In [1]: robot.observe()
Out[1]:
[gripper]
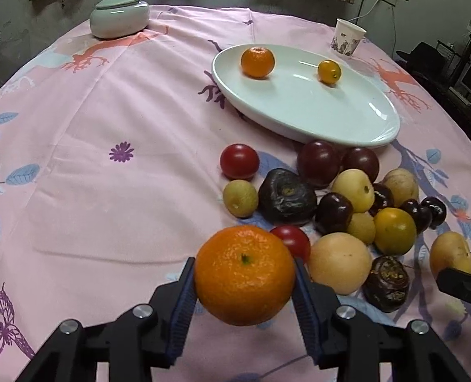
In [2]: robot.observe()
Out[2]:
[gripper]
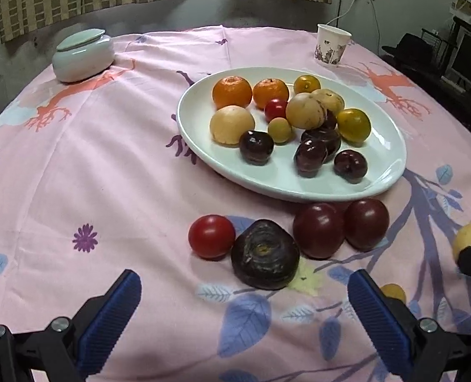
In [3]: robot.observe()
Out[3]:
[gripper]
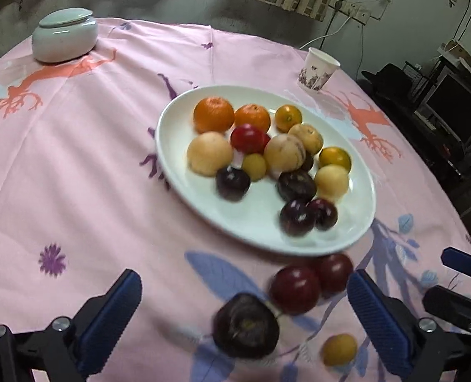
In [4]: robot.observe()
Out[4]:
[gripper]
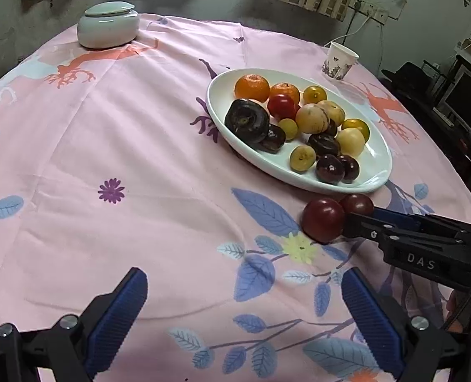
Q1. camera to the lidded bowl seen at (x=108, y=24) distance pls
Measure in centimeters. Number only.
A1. 37.7

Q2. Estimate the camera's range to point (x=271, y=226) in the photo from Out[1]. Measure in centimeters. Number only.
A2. 19.2

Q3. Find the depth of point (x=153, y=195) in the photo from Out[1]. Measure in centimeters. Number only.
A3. 19.9

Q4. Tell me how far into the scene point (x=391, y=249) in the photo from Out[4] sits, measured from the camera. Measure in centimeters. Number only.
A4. 14.7

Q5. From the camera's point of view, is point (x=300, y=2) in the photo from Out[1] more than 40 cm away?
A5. Yes

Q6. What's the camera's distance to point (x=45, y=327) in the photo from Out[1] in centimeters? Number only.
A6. 11.5

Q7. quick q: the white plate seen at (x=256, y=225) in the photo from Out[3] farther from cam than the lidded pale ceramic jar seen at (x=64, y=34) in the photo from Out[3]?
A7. No

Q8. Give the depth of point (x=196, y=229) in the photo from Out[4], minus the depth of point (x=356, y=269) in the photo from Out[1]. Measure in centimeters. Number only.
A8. 5.4

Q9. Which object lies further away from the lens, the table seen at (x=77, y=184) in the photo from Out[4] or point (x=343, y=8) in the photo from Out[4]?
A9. point (x=343, y=8) in the photo from Out[4]

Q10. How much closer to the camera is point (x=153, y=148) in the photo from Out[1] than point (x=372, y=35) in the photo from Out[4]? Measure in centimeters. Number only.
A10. 82.8

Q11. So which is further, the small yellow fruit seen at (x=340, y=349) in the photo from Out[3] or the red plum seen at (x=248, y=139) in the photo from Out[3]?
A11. red plum

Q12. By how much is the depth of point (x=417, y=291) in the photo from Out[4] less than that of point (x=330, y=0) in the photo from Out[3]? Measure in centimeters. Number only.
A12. 71.3

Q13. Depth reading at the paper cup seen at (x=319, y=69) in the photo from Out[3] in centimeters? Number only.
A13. 44.8

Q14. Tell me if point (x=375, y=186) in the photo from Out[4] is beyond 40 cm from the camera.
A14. No

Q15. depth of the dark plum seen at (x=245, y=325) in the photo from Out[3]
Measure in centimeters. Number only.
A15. 15.3

